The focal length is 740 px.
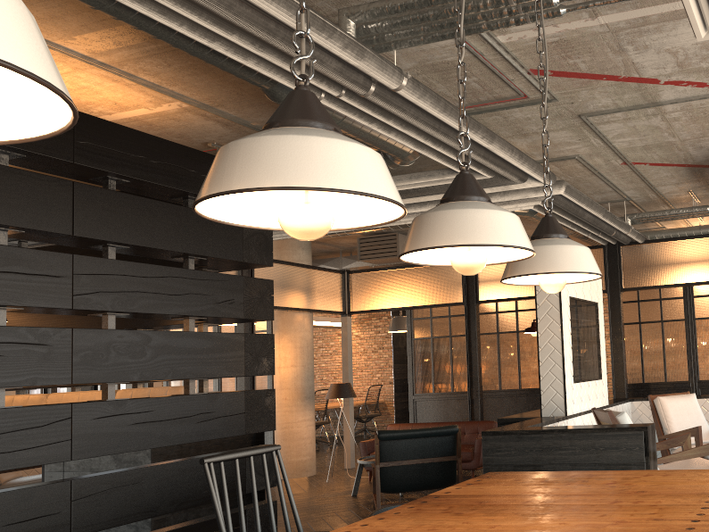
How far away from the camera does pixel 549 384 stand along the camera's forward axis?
6031 mm

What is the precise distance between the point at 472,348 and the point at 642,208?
9.57 feet

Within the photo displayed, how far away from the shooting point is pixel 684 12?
12.2 feet

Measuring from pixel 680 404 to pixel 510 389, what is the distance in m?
3.95

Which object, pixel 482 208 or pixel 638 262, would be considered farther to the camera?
pixel 638 262

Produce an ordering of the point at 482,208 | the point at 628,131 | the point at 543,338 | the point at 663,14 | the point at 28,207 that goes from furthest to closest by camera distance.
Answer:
the point at 543,338
the point at 628,131
the point at 28,207
the point at 663,14
the point at 482,208

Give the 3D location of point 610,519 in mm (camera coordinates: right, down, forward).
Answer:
(732, 751, 2065)

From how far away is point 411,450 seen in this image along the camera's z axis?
644 centimetres

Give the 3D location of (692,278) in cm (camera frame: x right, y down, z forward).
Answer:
(394, 12, 822)

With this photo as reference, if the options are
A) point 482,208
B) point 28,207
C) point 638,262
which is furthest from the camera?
point 638,262

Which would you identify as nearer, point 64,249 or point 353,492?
point 64,249

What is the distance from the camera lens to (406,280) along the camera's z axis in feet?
34.3

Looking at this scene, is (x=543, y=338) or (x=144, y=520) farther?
(x=543, y=338)

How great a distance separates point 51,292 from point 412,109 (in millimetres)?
2053

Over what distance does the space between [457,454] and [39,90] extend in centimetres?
585

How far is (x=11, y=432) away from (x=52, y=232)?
3.29 ft

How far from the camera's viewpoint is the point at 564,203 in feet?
21.6

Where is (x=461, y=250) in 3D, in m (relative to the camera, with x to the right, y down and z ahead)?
(0.27, -0.04, 1.95)

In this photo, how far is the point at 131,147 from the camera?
16.0 ft

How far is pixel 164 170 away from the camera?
5046 millimetres

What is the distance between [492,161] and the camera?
528cm

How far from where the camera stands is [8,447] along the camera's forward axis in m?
4.10

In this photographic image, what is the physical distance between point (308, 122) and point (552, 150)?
205 inches
